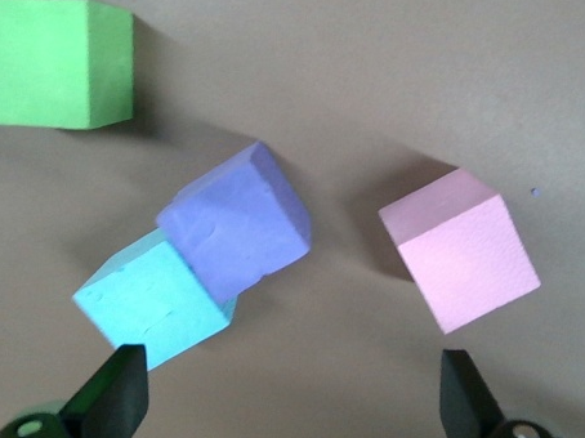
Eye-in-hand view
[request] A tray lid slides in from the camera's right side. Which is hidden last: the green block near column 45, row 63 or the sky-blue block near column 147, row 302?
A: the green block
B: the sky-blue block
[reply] A
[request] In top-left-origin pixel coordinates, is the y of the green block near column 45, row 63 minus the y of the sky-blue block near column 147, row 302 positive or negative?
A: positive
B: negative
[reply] B
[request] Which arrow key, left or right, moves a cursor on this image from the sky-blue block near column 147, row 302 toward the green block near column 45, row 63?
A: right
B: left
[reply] B
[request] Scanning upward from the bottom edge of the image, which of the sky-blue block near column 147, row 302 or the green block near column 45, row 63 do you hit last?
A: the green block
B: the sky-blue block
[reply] A
